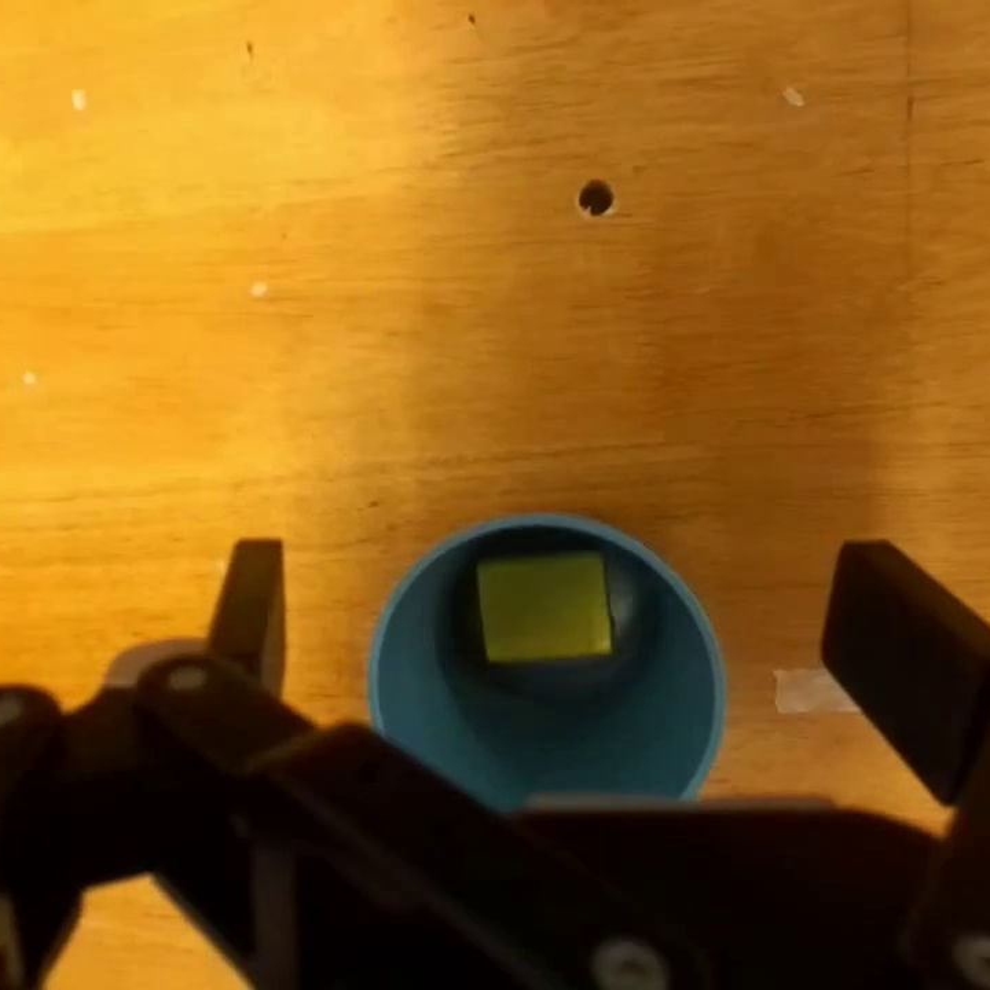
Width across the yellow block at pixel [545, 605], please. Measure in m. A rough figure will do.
Around 0.03 m

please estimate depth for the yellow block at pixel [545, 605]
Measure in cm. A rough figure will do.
Around 26 cm

